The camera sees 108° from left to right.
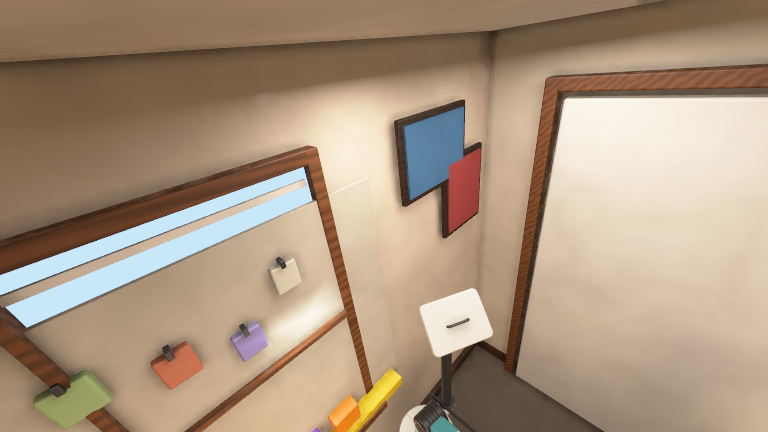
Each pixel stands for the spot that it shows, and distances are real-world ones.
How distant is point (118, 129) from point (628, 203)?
2.00m

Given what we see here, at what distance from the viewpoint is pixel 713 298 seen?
52.30 inches

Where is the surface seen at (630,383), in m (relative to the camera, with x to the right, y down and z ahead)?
(1.571, 1.068, 1.793)

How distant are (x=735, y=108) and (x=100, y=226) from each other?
202.9cm

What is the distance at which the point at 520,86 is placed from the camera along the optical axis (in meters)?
1.62

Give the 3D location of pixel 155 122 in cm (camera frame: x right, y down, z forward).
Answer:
(-56.5, -23.1, 69.6)

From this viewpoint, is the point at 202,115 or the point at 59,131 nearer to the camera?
the point at 59,131

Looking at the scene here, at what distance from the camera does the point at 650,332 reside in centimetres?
158.5

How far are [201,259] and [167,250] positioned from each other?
8.1 cm

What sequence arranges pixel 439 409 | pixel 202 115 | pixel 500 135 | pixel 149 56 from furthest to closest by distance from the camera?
pixel 500 135, pixel 439 409, pixel 202 115, pixel 149 56

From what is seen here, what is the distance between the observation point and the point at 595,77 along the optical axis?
130.1 cm

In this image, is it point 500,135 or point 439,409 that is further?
point 500,135

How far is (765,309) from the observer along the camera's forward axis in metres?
1.22

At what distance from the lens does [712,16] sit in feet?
3.48

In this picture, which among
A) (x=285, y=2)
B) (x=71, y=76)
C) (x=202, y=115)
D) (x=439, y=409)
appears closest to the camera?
(x=285, y=2)

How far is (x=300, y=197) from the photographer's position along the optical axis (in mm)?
973

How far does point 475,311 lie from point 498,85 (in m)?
1.34

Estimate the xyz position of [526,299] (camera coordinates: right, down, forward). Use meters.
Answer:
(1.106, 0.648, 2.183)

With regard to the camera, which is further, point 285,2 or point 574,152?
point 574,152

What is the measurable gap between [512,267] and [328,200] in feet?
5.67

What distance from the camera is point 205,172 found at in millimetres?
800

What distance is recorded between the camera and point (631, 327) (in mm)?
1647

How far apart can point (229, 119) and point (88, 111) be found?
0.929 ft
